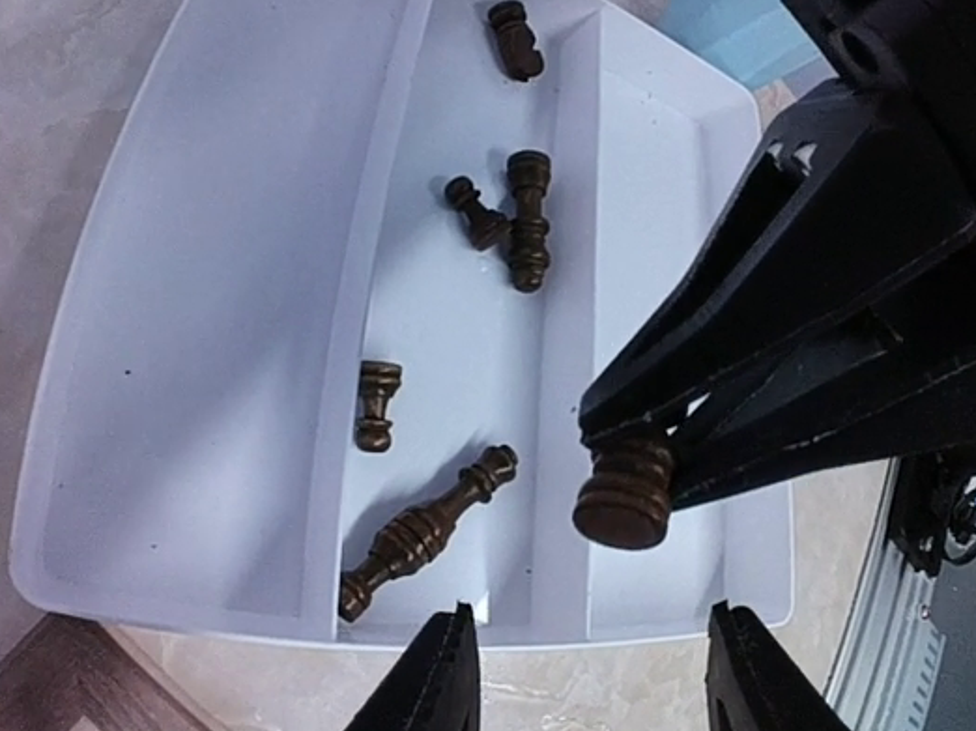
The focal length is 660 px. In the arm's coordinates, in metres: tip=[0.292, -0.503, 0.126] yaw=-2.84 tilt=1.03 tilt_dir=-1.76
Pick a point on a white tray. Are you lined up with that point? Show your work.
White tray: pixel (272, 243)
Spot straight below the gripper: (371, 605)
Error right in the picture ≈ -0.039 m
Error up in the picture ≈ 0.106 m
Picture right, in the arm's axes = (cos(yaw), sin(yaw)) = (cos(-2.84), sin(-2.84)) = (-0.955, -0.297)
Picture up, in the arm's axes = (-sin(yaw), cos(yaw)) = (0.297, -0.955)
Move = error right · picture right + error up · picture up = -0.039 · (-0.955, -0.297) + 0.106 · (0.297, -0.955) = (0.069, -0.090) m
Goal = tip + move = (0.292, -0.503) + (0.069, -0.090) = (0.361, -0.593) m
Distance to move = √(0.069² + (-0.090)²) = 0.113 m
Lined up (within 0.02 m)? 0.113 ≥ 0.02, so no
